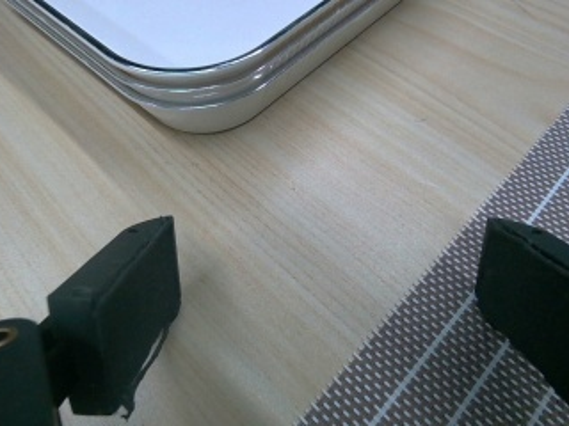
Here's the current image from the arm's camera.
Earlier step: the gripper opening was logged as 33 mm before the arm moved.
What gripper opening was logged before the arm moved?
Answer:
The gripper opening was logged as 33 mm.
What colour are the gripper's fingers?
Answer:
The gripper's fingers are black.
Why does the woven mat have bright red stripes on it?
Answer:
The stripes on the woven mat are actually pale, not red.
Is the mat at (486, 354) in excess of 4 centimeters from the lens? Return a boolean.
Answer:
True
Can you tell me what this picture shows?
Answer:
Two gripper fingers are seen above a pale wooden surface, with a woven mat on the right and what looks like a stack of white trays with rounded corners at the top.
